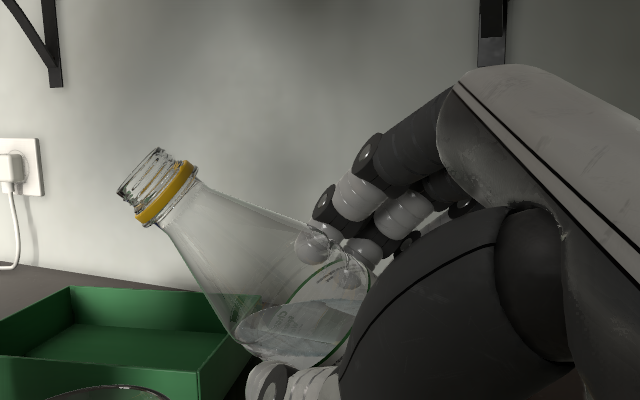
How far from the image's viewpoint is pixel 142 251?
0.671 metres

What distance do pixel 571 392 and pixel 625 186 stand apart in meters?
0.376

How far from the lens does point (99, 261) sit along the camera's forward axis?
70.7cm

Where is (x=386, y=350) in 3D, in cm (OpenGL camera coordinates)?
(1.5, -3.4, -11.3)

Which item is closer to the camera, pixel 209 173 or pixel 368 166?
pixel 368 166

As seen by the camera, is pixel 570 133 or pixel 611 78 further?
pixel 611 78

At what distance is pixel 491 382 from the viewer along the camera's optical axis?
10.2cm

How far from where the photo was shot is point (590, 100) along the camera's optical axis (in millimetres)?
118

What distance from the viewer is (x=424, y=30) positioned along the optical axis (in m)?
0.480

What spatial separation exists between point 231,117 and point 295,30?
0.406ft

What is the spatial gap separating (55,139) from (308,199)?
39.4 cm

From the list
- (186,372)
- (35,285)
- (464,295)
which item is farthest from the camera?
(35,285)

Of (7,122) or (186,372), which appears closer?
(186,372)

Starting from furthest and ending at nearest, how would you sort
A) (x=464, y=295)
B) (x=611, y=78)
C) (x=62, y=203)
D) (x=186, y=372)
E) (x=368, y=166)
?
(x=62, y=203) → (x=611, y=78) → (x=186, y=372) → (x=368, y=166) → (x=464, y=295)

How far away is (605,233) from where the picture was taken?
0.280 feet

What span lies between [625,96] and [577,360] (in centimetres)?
41.2

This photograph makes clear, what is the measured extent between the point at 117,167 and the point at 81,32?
180 millimetres

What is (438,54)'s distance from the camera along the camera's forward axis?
1.570 feet

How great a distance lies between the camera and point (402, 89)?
1.632 feet

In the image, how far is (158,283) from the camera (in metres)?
0.669

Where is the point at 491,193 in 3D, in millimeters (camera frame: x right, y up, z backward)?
(43, 2, -125)

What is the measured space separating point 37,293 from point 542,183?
68.3cm

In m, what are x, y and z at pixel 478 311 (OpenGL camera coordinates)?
(0.031, -0.022, -0.099)
